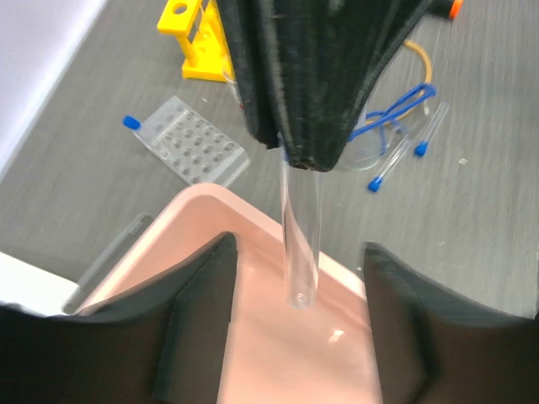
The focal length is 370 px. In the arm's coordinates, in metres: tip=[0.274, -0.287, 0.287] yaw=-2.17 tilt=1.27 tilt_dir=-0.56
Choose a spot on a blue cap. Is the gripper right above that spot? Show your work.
Blue cap: at (419, 151)
Spot straight below the gripper: (333, 314)
Gap right in the image ~ 0.112 m
Gap up in the image ~ 0.194 m
Image right, in the arm's axes = (cos(yaw), sin(yaw)) = (cos(-2.17), sin(-2.17)) = (-0.564, -0.826)
Image up, in the arm's axes = (-sin(yaw), cos(yaw)) = (0.826, -0.564)
Move = gap right * image right + gap up * image up = 0.112 * (-0.564, -0.826) + 0.194 * (0.826, -0.564) = (0.097, -0.202) m
Target = tip + move = (0.274, -0.287) + (0.097, -0.202) = (0.371, -0.489) m
Distance to move = sqrt(0.097**2 + (-0.202)**2) = 0.224 m
Lined up (within 0.02 m)? 0.224 >= 0.02, so no
